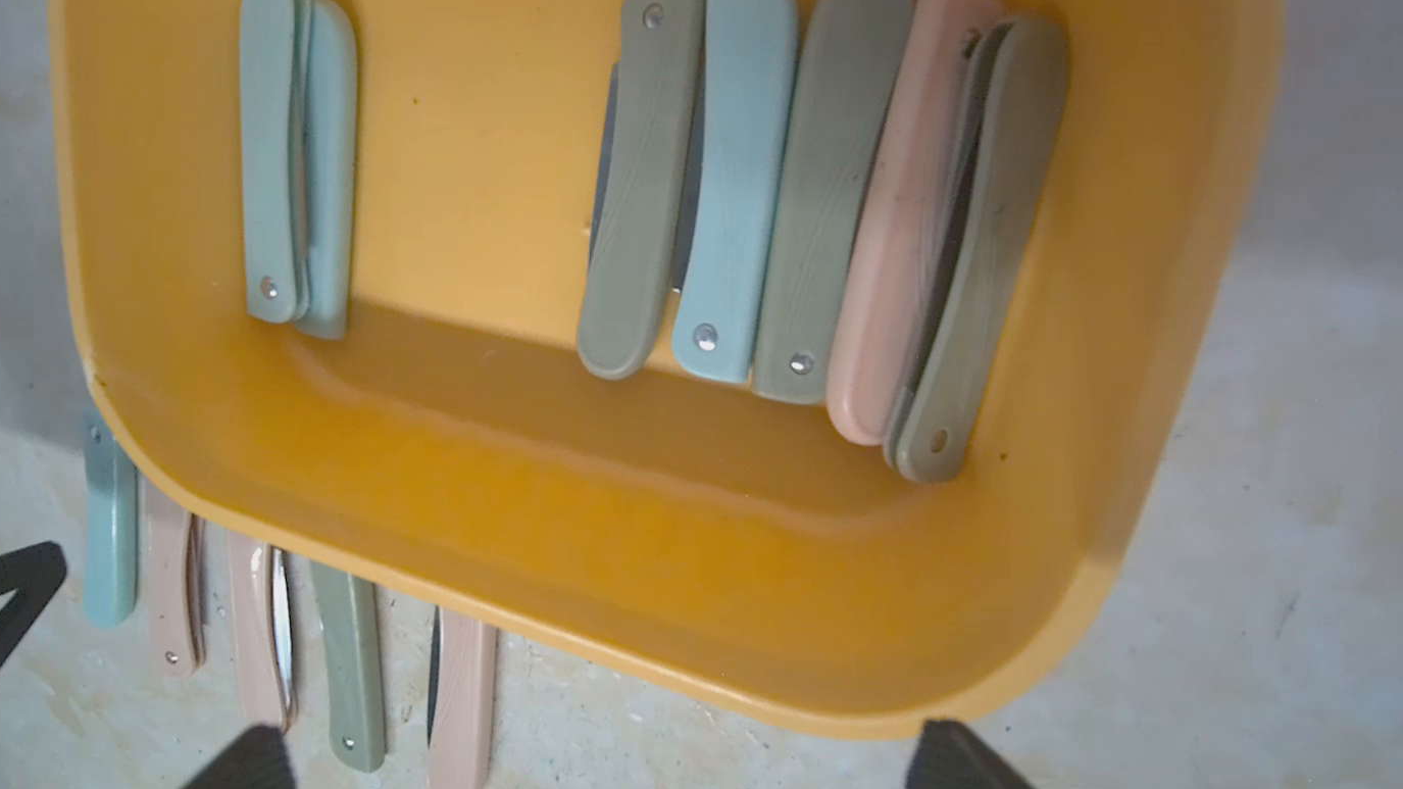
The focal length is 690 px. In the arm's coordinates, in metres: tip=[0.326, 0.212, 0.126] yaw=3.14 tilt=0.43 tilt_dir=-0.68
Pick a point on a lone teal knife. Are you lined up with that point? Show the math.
Lone teal knife: at (292, 154)
Spot straight below the gripper: (742, 448)
Offset right in the image ≈ -0.134 m
Offset up in the image ≈ 0.077 m
Image right, in the arm's axes = (cos(yaw), sin(yaw)) = (cos(3.14), sin(3.14)) = (-1.000, 0.002)
Image up, in the arm's axes = (-sin(yaw), cos(yaw)) = (-0.002, -1.000)
Move = offset right × image right + offset up × image up = -0.134 × (-1.000, 0.002) + 0.077 × (-0.002, -1.000) = (0.134, -0.077) m
Target = tip + move = (0.326, 0.212) + (0.134, -0.077) = (0.460, 0.135) m
Length of the move = √(0.134² + (-0.077)²) = 0.155 m
Lined up (within 0.02 m)? 0.155 ≥ 0.02, so no
